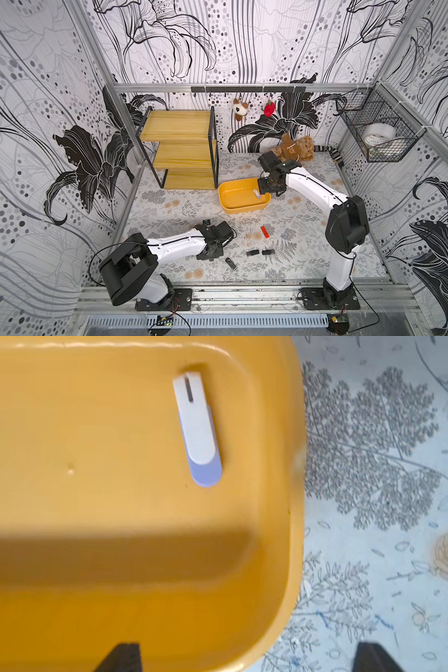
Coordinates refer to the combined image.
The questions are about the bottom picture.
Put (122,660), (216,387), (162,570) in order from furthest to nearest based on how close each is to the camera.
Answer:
1. (162,570)
2. (216,387)
3. (122,660)

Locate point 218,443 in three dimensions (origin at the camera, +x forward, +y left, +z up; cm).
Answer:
(20.9, 0.2, 3.4)

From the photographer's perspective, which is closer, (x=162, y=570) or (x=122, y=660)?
(x=122, y=660)

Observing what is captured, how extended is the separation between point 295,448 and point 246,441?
0.07 m

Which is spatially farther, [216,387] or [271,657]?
[271,657]

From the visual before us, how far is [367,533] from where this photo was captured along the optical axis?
219mm

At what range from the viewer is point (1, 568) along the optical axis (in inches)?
8.91

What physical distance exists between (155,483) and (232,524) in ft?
0.17

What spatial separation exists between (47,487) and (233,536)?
0.11m

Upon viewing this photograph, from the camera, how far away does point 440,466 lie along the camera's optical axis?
0.691 ft

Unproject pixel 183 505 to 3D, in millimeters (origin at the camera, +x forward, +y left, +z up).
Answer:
(216, 23, 0)

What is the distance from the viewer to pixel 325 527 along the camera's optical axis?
220 mm

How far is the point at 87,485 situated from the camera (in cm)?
21.6

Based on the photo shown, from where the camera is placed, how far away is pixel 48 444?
212 millimetres

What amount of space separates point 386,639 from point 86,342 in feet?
0.80

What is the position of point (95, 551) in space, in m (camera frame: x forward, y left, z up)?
(0.222, 0.074, -0.024)

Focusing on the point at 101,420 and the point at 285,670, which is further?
the point at 285,670

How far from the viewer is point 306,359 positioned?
0.662ft

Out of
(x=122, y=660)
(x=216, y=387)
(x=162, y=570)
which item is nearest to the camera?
(x=122, y=660)

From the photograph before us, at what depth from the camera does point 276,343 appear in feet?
0.46

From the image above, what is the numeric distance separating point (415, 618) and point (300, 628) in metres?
0.07

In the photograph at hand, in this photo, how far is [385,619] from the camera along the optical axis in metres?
0.23

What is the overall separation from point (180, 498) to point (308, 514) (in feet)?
0.25
